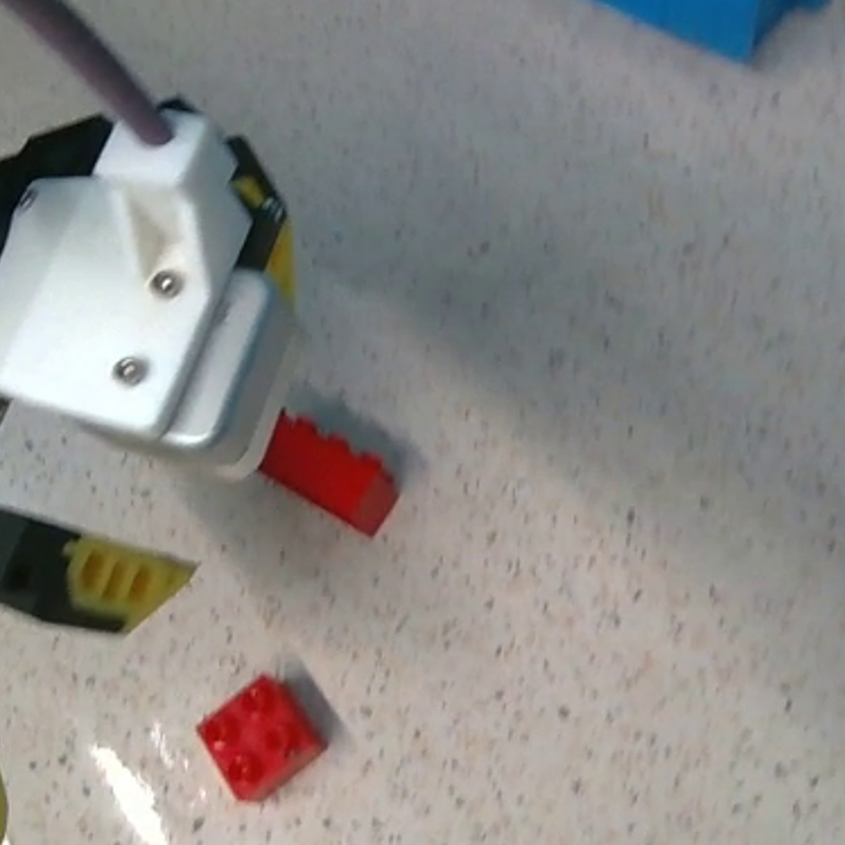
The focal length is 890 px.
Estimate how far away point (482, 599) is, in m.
0.325
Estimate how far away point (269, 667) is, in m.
0.333
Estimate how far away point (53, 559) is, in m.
0.226
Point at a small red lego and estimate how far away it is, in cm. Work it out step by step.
Position in the image: (263, 739)
Opposite edges: (220, 769), (299, 708)
Apparent size = √((299 − 220)² + (769 − 708)²) = 100 px
Actual size ≈ 3.3 cm
Depth = focal length × actual size / apparent size = 890 × 3.3 / 100 = 29.4 cm
